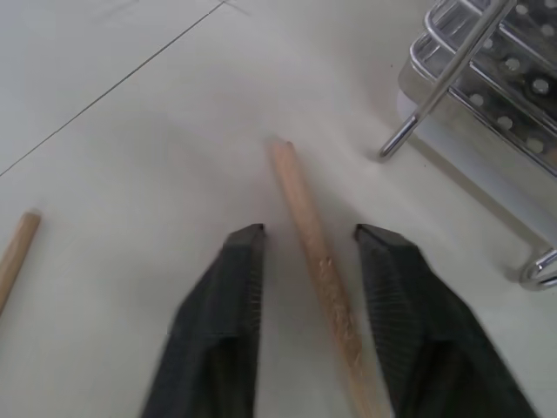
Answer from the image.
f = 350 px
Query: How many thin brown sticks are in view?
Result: There are two thin brown sticks in view.
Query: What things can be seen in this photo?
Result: There are thin brown sticks, part of a silver rack or holder with holes, and dark gripper fingers over a white surface.
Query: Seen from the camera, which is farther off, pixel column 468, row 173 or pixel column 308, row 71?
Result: It would be pixel column 308, row 71.
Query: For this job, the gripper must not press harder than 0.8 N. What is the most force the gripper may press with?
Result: The gripper may press with at most 0.8 N.
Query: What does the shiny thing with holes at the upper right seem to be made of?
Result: Shiny silver metal
